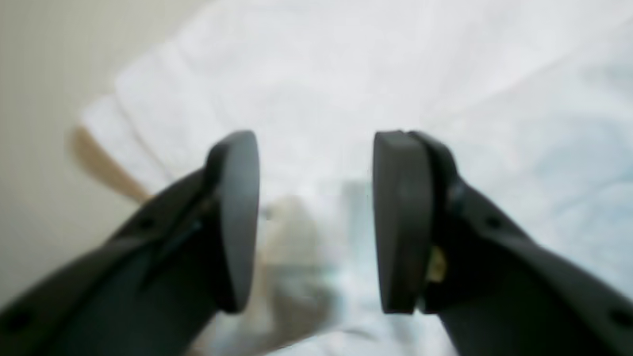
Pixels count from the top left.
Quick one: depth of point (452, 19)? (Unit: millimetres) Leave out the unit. 163
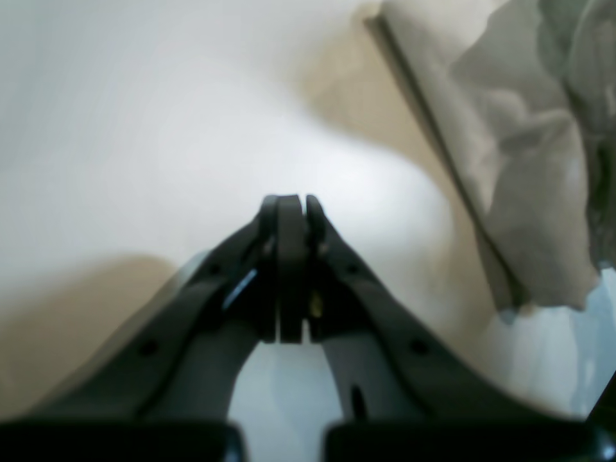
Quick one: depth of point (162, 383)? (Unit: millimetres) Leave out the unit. 55
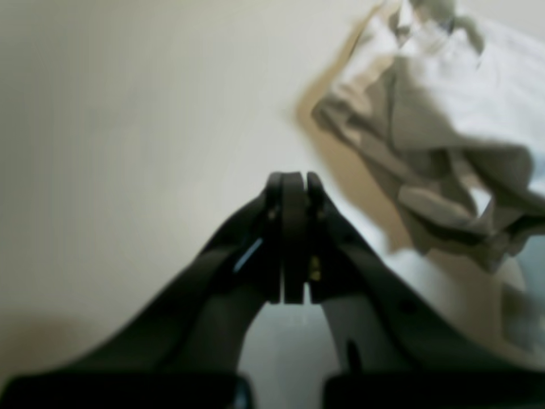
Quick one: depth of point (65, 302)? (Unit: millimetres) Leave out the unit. 174
